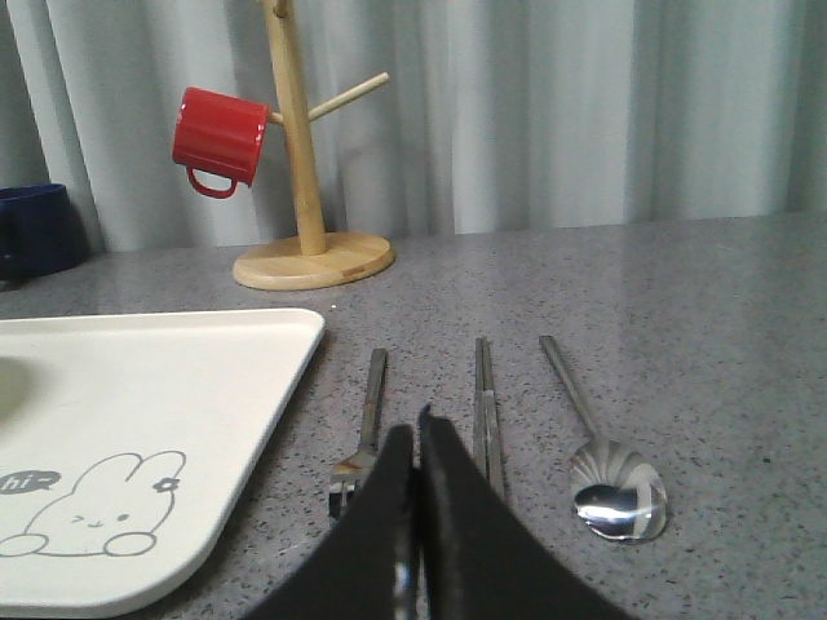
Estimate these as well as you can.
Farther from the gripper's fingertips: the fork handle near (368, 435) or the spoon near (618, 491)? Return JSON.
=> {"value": "fork handle"}
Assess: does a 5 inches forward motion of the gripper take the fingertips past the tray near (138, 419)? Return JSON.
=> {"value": false}
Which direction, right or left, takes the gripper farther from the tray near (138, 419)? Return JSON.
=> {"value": "right"}
